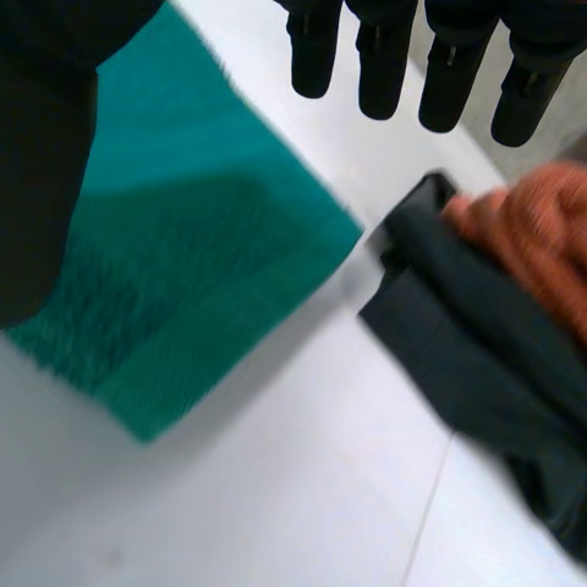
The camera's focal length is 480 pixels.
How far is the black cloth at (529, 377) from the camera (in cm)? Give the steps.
Physical size ≈ 7.1 cm
Edge pixels: (468, 435), (571, 338)
Size in the image = √((571 − 468)² + (435 − 338)²) = 141 px
Distance from the camera = focal length × physical size ÷ size in the image = 480 × 7.1 ÷ 141 = 24.2 cm
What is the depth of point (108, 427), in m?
0.140
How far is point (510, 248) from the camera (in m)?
0.253
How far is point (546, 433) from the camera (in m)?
0.245
